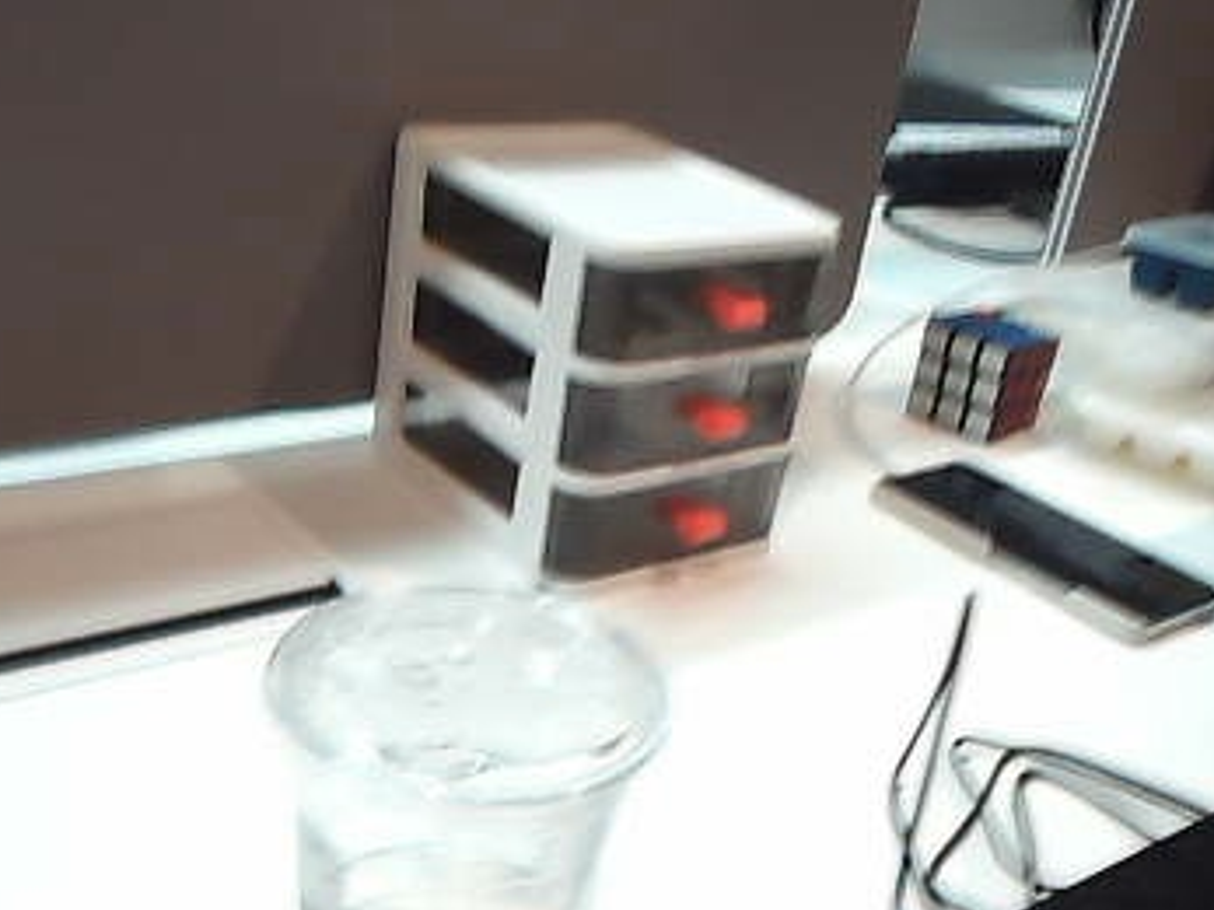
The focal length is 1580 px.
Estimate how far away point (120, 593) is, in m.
0.614
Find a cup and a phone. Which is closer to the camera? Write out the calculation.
Cup: pixel (470, 726), depth ≈ 35.4 cm
Phone: pixel (1100, 575), depth ≈ 75.0 cm
Compare the depths: 35.4 < 75.0
Closer: cup
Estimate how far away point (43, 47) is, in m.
0.599
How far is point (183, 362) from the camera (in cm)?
69.9
